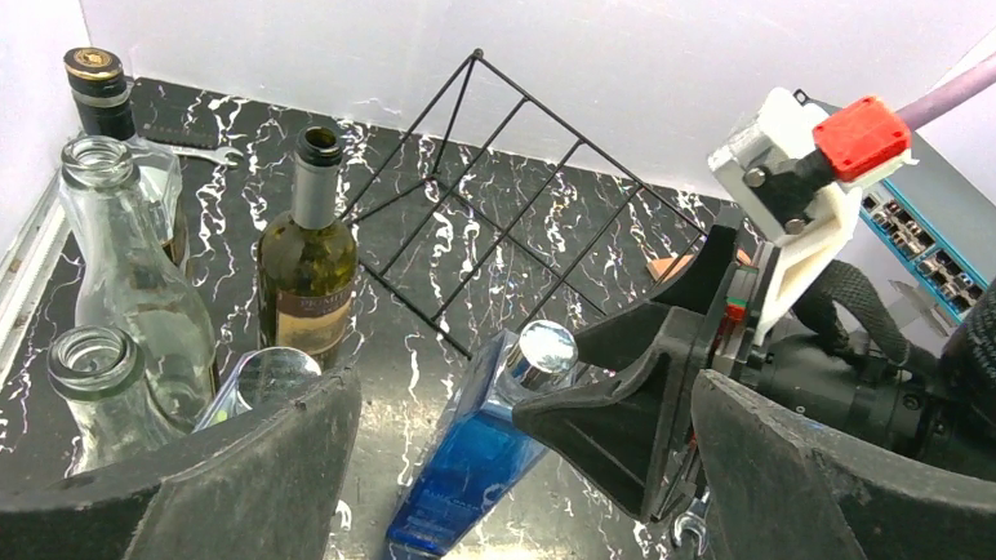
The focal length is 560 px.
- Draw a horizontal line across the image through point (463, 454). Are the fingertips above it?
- yes
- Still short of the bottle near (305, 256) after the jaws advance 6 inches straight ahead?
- yes
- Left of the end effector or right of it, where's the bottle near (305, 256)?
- left
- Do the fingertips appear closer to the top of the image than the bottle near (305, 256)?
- no
